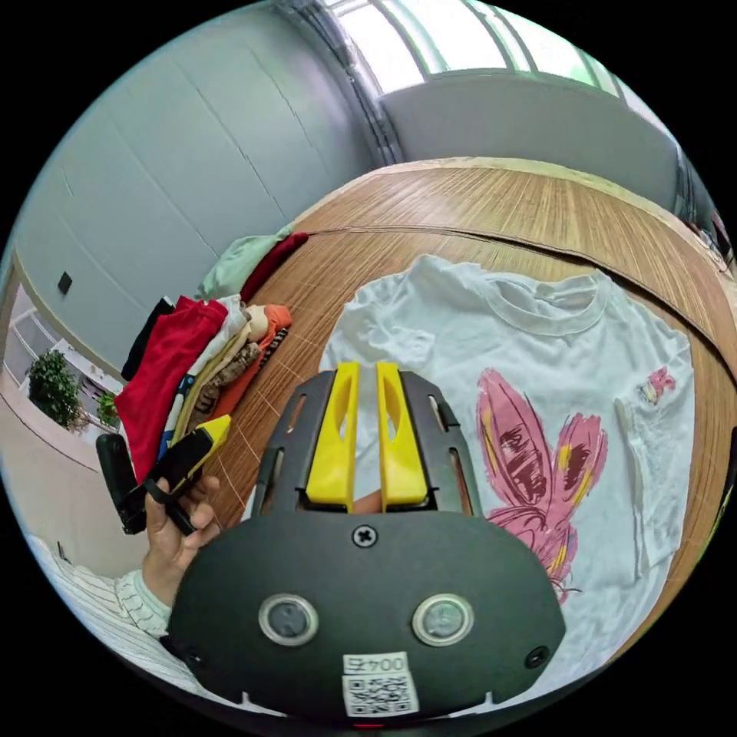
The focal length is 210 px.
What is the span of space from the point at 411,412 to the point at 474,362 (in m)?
0.160

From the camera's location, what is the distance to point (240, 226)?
107.3cm

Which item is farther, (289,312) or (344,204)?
(344,204)

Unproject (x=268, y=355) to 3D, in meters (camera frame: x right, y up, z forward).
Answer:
(-0.187, 0.035, 0.364)

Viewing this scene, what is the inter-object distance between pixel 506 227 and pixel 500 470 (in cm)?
41.0

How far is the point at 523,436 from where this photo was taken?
158 mm

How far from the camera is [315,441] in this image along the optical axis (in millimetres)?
74

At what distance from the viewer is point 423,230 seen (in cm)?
37.3

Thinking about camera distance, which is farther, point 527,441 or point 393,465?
point 527,441

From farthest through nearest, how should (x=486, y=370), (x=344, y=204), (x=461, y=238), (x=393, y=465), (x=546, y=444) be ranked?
(x=344, y=204) → (x=461, y=238) → (x=486, y=370) → (x=546, y=444) → (x=393, y=465)

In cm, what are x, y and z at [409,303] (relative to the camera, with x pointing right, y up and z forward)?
(5.3, 9.5, 27.5)

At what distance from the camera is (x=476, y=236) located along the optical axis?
0.311m

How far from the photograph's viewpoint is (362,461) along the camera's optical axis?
0.696ft

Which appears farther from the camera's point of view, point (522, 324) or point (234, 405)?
point (234, 405)

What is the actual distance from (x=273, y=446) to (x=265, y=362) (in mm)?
335

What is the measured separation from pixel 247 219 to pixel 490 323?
163.3 centimetres

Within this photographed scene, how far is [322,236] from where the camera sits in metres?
0.552

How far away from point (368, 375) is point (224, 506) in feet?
0.996

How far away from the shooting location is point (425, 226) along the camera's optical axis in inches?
14.95

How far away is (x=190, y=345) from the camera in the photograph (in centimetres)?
26.1

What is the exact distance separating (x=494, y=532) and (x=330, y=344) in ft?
0.869

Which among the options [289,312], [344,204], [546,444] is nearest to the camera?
[546,444]

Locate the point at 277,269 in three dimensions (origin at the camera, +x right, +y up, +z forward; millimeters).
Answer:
(-280, 318, 565)
